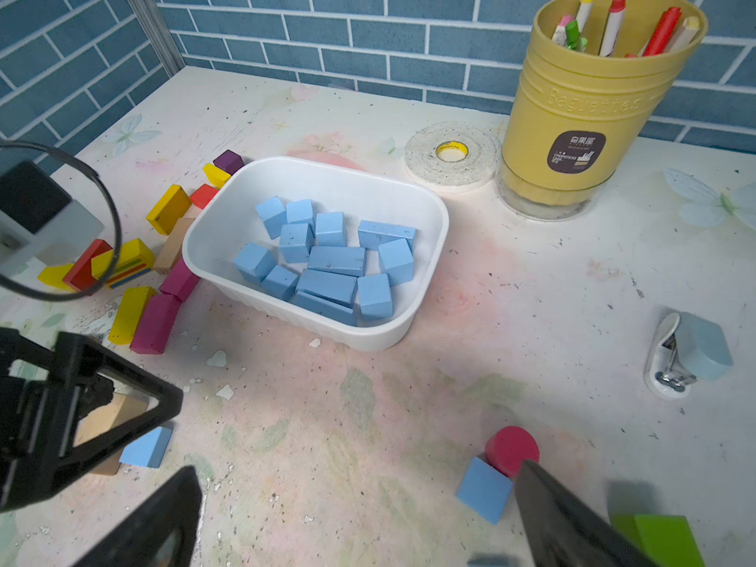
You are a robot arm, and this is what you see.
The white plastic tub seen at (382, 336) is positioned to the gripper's right.
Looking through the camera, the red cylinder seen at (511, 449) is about 0.23 m away.
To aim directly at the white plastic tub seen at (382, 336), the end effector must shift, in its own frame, down.
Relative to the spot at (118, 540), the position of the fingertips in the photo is higher.
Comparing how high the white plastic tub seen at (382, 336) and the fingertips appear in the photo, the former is higher.
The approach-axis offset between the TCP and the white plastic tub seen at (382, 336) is 0.15 m.
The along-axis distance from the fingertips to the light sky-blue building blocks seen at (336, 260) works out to 0.26 m.
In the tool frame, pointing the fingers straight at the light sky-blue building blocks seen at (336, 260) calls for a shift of 0.02 m left and 0.04 m down.
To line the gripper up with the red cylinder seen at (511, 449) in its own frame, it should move 0.11 m right and 0.11 m down.
